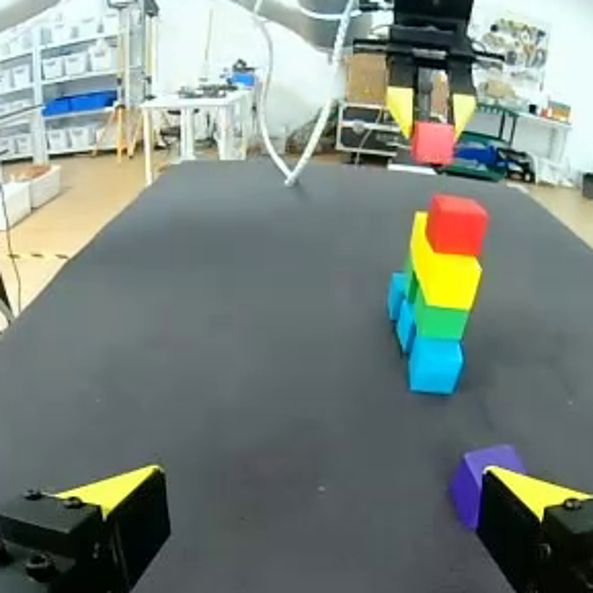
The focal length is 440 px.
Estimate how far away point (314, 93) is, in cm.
392.0
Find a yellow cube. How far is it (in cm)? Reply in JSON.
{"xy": [446, 275], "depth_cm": 26.0}
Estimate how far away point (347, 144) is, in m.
3.795
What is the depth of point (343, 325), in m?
0.349
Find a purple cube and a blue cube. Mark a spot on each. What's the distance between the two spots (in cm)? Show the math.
Purple cube: pixel (464, 489), depth ≈ 20.5 cm
Blue cube: pixel (438, 358), depth ≈ 27.7 cm
Offset in the image plane ≈ 6.3 cm
Depth offset = 27.7 - 20.5 = 7.2 cm
Straight-line distance = √(offset in the image plane² + depth offset²) = √(6.3² + 7.2²) = 9.6 cm
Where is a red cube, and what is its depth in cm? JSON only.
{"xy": [456, 222], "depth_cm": 25.3}
